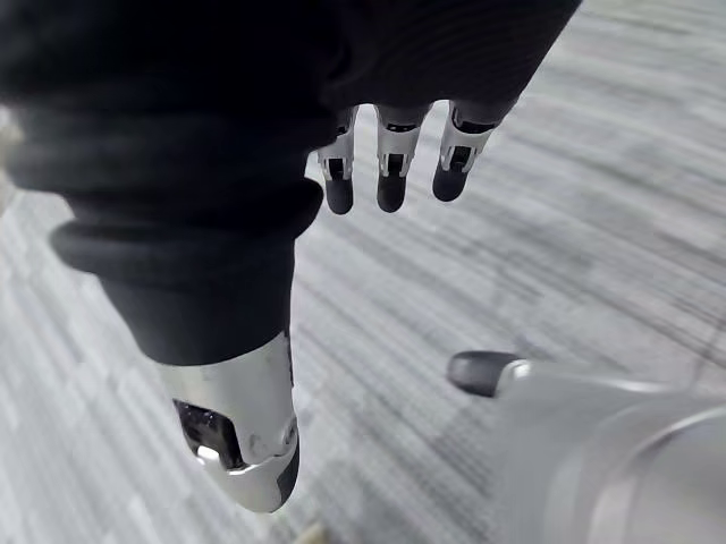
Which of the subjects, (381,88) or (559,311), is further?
(559,311)

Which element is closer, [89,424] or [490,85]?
[490,85]

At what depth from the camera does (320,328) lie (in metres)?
0.654

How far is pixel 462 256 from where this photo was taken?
585mm

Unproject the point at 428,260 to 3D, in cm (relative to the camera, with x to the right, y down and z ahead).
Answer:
(13.1, -4.5, 60.6)

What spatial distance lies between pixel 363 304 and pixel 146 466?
1.913ft

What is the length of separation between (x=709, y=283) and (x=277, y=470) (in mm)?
627

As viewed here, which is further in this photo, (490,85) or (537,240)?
(537,240)

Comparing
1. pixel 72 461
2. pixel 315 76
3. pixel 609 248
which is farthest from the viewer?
pixel 72 461

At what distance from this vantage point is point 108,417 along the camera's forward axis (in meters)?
0.817

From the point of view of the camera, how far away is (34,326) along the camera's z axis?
1.087m

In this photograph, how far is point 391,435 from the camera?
548mm

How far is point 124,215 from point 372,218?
64.9cm

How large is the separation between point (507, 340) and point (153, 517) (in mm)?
758

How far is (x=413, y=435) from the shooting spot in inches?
21.08

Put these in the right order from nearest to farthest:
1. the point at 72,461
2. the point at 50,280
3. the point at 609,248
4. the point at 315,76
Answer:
the point at 315,76 → the point at 609,248 → the point at 72,461 → the point at 50,280

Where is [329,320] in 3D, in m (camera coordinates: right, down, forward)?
(-0.048, 0.066, 0.650)

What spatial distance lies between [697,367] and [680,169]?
290 millimetres

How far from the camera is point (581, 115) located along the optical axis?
57.8 cm

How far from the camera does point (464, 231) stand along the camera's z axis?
0.596 metres

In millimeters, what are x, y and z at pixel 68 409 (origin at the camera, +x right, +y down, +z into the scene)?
(-752, 327, 893)

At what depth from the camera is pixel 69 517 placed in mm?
784

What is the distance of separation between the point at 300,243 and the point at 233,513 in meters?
0.526
